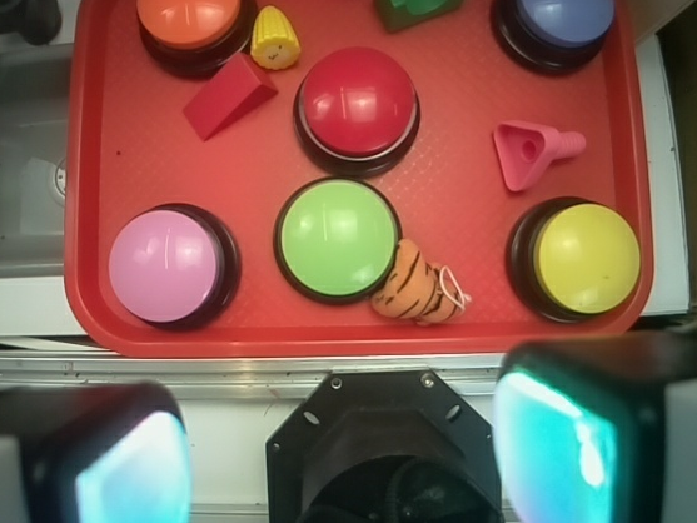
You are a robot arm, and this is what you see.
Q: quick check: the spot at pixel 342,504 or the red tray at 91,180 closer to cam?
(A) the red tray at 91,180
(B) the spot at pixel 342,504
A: B
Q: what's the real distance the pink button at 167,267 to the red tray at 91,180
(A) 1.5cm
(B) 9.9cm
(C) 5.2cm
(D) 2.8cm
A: B
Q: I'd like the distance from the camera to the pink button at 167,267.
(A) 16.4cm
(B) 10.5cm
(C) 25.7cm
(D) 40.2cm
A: C
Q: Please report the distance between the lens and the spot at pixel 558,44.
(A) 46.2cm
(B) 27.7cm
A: B
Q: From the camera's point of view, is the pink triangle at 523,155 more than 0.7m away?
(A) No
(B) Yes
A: A
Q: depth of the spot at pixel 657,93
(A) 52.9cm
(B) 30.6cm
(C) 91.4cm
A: B
